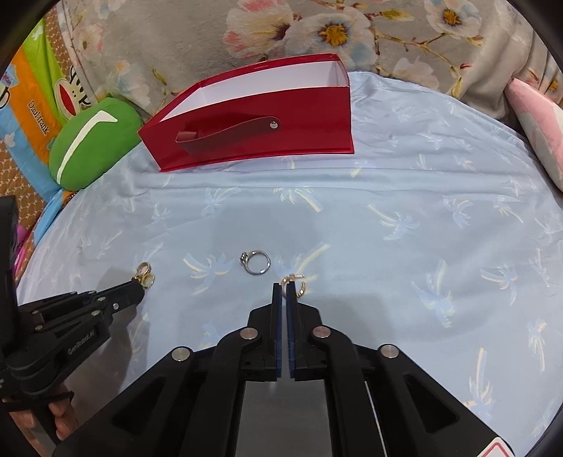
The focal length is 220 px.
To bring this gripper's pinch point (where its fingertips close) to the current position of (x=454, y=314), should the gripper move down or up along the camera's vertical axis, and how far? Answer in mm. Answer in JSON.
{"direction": "down", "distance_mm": 19}

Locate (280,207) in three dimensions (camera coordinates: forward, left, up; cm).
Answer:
(21.1, 0.3, 2.8)

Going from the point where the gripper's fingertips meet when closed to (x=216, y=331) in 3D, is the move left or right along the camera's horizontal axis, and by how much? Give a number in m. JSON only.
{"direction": "left", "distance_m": 0.048}

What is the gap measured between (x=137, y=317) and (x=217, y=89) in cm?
49.3

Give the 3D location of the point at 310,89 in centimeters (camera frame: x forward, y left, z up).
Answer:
(20.0, -3.0, 16.1)

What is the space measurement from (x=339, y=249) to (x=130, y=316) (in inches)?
7.63

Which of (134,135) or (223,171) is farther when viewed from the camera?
(134,135)

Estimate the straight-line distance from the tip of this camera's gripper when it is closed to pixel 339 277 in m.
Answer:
0.05

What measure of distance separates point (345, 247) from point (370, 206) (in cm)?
5.6

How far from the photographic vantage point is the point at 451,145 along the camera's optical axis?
0.829ft

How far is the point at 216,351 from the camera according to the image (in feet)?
0.22

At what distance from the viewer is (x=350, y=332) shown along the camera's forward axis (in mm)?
124

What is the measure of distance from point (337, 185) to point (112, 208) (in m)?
0.36

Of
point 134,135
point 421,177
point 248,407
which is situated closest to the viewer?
point 248,407

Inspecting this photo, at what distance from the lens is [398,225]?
0.568 ft

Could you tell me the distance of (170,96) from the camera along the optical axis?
0.48 metres

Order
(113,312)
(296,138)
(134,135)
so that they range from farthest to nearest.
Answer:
(134,135)
(296,138)
(113,312)

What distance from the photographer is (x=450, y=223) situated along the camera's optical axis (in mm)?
163

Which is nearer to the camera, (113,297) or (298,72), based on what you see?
(113,297)

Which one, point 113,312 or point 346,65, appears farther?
point 346,65

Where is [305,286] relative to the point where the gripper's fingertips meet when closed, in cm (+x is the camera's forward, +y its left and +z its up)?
(2.3, -1.5, 0.1)

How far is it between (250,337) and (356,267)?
0.10 meters

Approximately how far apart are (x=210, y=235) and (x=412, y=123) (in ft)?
1.19

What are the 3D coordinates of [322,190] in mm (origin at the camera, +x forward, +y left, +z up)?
(218, -40, 47)

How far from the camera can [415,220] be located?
0.568ft

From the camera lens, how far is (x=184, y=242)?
203 mm

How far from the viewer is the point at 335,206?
0.658 ft
